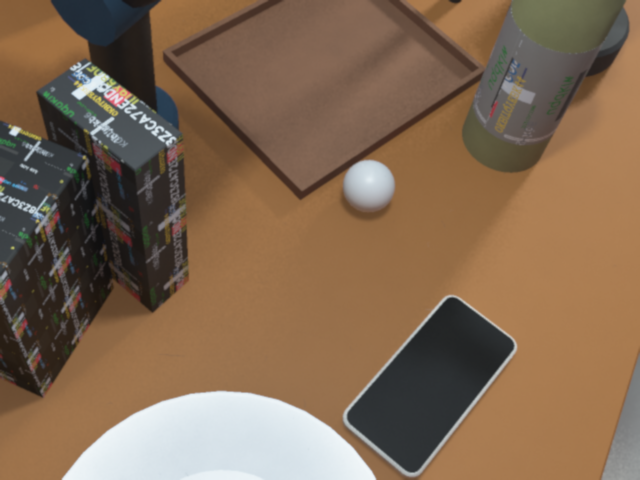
closer one? the box near (126, 177) / the tray near (322, 80)

the box

Is the distance from the camera to the spot at (581, 343) greater than the distance to the spot at (82, 19)? Write 1 for yes and 0 for no.

1

Could you check if the phone near (429, 386) is closer to the camera than 20 in? Write 1 for yes and 0 for no.

0

How far are the phone near (429, 386) and the spot at (39, 379) from each other? I need it in inches.

about 10.9 in

How long would a straight line from the spot at (186, 179) to the box near (126, 177) be? I need it in inches.

about 8.2 in

Tell me how far into the scene the ball near (368, 186) sits, measured from the camera. I need it in inches.

about 27.0 in

